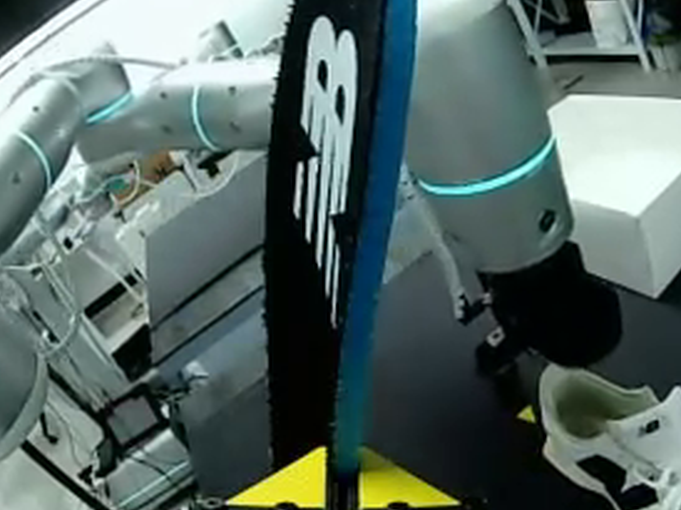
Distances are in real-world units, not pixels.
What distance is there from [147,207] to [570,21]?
3.896 meters

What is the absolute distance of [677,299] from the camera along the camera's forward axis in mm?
583

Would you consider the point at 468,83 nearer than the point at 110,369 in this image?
Yes

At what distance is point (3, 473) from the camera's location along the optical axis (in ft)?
9.994

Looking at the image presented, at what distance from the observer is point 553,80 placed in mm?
3669

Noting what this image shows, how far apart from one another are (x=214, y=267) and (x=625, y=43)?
10.342 feet

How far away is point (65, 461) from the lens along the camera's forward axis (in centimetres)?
270.8

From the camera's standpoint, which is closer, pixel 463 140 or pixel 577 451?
pixel 463 140

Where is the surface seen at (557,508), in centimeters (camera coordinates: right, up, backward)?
(22.4, -26.2, -46.1)

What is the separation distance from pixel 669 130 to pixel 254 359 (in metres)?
0.855

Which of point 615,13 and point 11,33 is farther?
point 11,33

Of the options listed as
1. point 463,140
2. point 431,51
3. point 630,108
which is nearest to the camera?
point 431,51

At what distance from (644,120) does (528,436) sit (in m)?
0.521

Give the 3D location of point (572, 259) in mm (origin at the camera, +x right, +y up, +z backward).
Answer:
(174, -4, -366)

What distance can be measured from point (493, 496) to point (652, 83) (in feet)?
10.712

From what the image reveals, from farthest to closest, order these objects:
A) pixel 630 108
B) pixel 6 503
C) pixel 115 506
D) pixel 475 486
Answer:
pixel 6 503
pixel 115 506
pixel 630 108
pixel 475 486

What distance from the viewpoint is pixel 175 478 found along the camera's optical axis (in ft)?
6.008

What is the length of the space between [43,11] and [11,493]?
3.890 m

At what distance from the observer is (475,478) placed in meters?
0.550

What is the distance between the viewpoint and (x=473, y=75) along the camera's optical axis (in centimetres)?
28.7

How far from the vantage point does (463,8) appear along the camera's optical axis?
27.8 cm

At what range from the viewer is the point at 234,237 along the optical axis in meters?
1.729

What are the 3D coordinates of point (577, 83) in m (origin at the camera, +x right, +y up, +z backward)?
(1.729, 1.256, -3.395)
